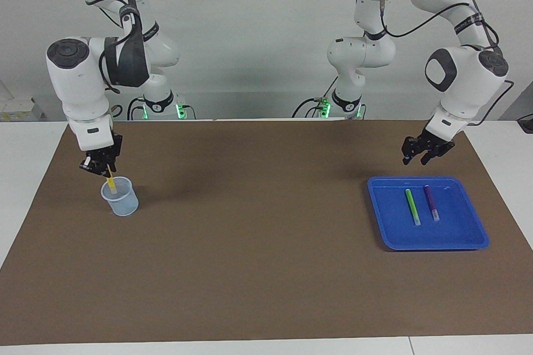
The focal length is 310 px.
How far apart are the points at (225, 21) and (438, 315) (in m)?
1.51
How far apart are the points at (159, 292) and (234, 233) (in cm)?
27.0
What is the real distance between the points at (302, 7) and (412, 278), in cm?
130.7
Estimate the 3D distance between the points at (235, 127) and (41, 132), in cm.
74.8
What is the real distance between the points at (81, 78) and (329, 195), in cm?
78.5
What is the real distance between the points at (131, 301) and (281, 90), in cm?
149.0
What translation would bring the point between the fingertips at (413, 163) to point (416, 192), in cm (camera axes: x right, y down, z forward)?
6.3, 9.5, 10.3
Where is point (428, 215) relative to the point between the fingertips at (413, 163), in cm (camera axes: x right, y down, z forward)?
7.7, 16.8, 5.5
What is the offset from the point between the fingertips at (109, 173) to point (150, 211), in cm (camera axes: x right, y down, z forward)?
5.2, 12.0, 16.9
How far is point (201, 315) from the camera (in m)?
0.82
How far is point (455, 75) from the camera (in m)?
0.70
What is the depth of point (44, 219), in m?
0.96
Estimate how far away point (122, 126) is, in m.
1.21
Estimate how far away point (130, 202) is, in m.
0.99
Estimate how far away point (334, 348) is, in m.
0.77
